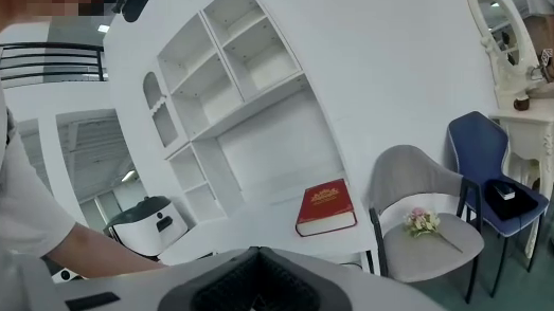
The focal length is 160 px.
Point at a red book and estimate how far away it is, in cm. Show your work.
Position in the image: (325, 206)
Edge pixels: (297, 214), (351, 201)
Apparent size = sqrt((351 - 297)**2 + (214 - 201)**2) = 56 px
Actual size ~ 17.2 cm
Depth = focal length * actual size / apparent size = 160 * 17.2 / 56 = 49.1 cm
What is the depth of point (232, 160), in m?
1.098
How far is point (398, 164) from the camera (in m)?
0.668
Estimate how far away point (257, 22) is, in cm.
57.4
